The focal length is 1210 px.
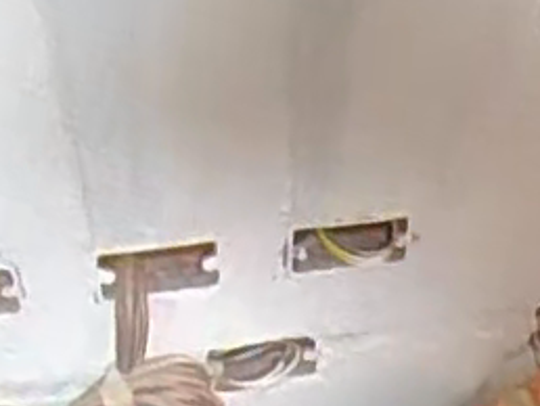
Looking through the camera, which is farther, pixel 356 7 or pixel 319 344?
pixel 319 344

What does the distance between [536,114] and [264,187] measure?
0.22m

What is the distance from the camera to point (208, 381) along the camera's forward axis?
107.1 cm

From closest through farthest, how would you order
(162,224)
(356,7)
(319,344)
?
1. (356,7)
2. (162,224)
3. (319,344)

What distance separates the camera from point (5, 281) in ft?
3.19

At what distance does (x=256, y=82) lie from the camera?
899 millimetres

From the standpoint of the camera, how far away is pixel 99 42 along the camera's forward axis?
85.8 centimetres

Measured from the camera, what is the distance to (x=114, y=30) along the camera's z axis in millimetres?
854

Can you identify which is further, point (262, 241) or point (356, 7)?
point (262, 241)

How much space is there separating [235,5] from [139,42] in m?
0.07

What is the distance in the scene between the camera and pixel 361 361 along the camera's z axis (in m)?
1.09

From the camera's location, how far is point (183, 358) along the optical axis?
1.06 meters

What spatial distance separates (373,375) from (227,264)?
0.684 ft

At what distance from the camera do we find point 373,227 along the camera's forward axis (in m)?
0.99

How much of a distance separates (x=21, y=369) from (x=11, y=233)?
159 mm

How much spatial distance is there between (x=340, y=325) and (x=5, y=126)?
0.35 metres

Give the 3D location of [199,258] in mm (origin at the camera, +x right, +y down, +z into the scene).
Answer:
(-57, 45, 988)

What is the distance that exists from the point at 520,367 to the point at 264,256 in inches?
12.10

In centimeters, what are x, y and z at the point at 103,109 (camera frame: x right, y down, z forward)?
(-12.1, -6.8, 89.4)

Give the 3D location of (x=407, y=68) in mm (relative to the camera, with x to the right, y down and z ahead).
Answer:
(102, -100, 895)

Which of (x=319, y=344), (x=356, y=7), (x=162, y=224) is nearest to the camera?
(x=356, y=7)

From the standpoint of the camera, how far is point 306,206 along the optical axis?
0.97 meters
